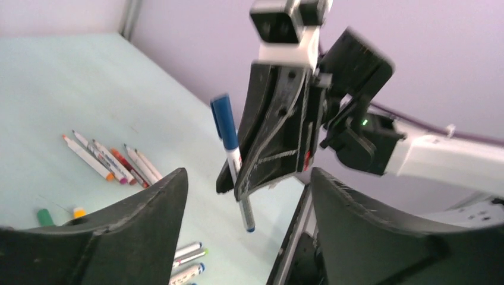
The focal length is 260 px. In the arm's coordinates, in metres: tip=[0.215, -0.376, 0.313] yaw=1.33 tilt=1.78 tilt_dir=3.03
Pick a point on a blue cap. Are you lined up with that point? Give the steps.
Blue cap: pixel (221, 104)
Where the gripper would land if it went straight down: below the image
Offset right in the image: about -0.028 m
Offset up in the image: about 0.040 m
Image right, in the arm's axes = (cos(yaw), sin(yaw)) = (cos(1.33), sin(1.33)) = (0.238, 0.971)
Image up, in the arm's axes = (-sin(yaw), cos(yaw)) = (-0.971, 0.238)
Move = offset right * image right + offset up * image up = -0.028 * (0.238, 0.971) + 0.040 * (-0.971, 0.238) = (-0.046, -0.018) m
Target = tip + move = (0.215, -0.376) + (-0.046, -0.018) = (0.169, -0.394) m
Length of the move = sqrt((-0.046)^2 + (-0.018)^2) = 0.049 m
Lined up (within 0.02 m)? 0.049 >= 0.02, so no
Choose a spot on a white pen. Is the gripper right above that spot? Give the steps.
White pen: pixel (76, 148)
Where the gripper would land if it went straight down: below the image
Offset right in the image: about -0.176 m
Offset up in the image: about 0.225 m
Image right, in the arm's axes = (cos(yaw), sin(yaw)) = (cos(1.33), sin(1.33)) = (0.238, 0.971)
Image up, in the arm's axes = (-sin(yaw), cos(yaw)) = (-0.971, 0.238)
Move = offset right * image right + offset up * image up = -0.176 * (0.238, 0.971) + 0.225 * (-0.971, 0.238) = (-0.260, -0.117) m
Target = tip + move = (0.215, -0.376) + (-0.260, -0.117) = (-0.045, -0.493) m
Length of the move = sqrt((-0.260)^2 + (-0.117)^2) = 0.285 m
Lined up (within 0.02 m)? 0.285 >= 0.02, so no
